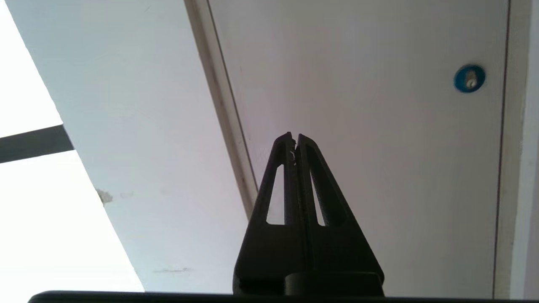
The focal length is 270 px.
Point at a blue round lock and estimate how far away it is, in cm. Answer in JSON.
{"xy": [469, 78], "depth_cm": 49.7}
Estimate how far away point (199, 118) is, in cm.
60.4
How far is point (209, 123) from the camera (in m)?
0.603
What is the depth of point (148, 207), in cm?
72.5
